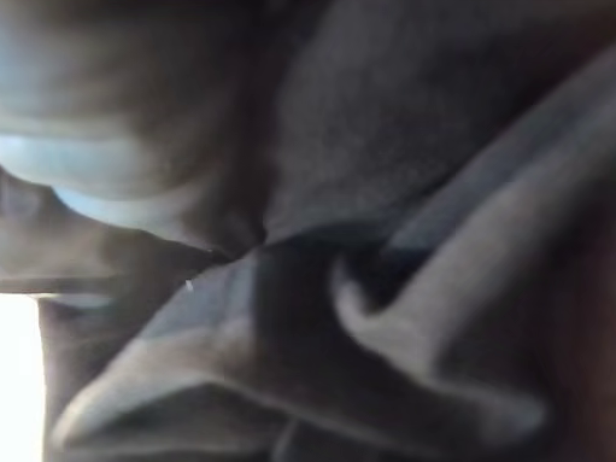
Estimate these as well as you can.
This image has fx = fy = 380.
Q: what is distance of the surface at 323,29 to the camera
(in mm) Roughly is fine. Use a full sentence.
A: The distance between the lens and the surface at 323,29 is 81 millimeters.
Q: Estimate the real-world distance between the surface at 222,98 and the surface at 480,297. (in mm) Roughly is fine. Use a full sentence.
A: distance from the surface at 222,98 to the surface at 480,297 is roughly 69 millimeters
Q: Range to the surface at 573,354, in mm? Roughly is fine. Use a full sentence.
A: In camera coordinates, the surface at 573,354 has a depth of 86 millimeters.
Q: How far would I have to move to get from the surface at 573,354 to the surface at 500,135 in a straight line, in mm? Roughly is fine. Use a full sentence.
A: The distance from the surface at 573,354 to the surface at 500,135 is 50 millimeters.
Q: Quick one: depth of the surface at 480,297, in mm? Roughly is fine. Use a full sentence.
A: From the viewpoint of this photo, the surface at 480,297 is 85 millimeters away.
